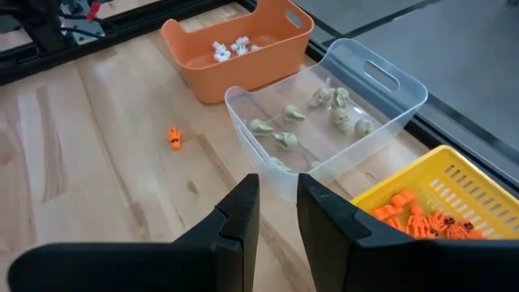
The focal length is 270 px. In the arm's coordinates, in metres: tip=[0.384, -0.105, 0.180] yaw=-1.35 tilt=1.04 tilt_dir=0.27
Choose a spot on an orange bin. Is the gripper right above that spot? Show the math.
Orange bin: pixel (276, 27)
Going straight down, the gripper lands at: (284, 284)
Error right in the picture ≈ 0.010 m (as if seen from straight overhead; perspective puts the point's pixel left of the landing spot)
Error up in the picture ≈ 0.392 m
Picture right, in the arm's axes = (cos(yaw), sin(yaw)) = (cos(-1.35), sin(-1.35)) = (0.219, -0.976)
Picture up, in the arm's axes = (-sin(yaw), cos(yaw)) = (0.976, 0.219)
Move = error right × picture right + error up × picture up = 0.010 × (0.219, -0.976) + 0.392 × (0.976, 0.219) = (0.385, 0.076) m
New position = tip + move = (0.384, -0.105) + (0.385, 0.076) = (0.769, -0.029) m
Length of the move = √(0.385² + 0.076²) = 0.392 m
Lined up (within 0.02 m)? 0.392 ≥ 0.02, so no
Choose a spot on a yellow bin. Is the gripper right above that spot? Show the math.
Yellow bin: pixel (455, 189)
Going straight down, the gripper lands at: (284, 284)
Error right in the picture ≈ 0.184 m
Error up in the picture ≈ 0.083 m
Picture right, in the arm's axes = (cos(yaw), sin(yaw)) = (cos(-1.35), sin(-1.35)) = (0.219, -0.976)
Picture up, in the arm's axes = (-sin(yaw), cos(yaw)) = (0.976, 0.219)
Move = error right × picture right + error up × picture up = 0.184 × (0.219, -0.976) + 0.083 × (0.976, 0.219) = (0.121, -0.161) m
New position = tip + move = (0.384, -0.105) + (0.121, -0.161) = (0.505, -0.266) m
Length of the move = √(0.121² + (-0.161)²) = 0.201 m
Lined up (within 0.02 m)? 0.201 ≥ 0.02, so no
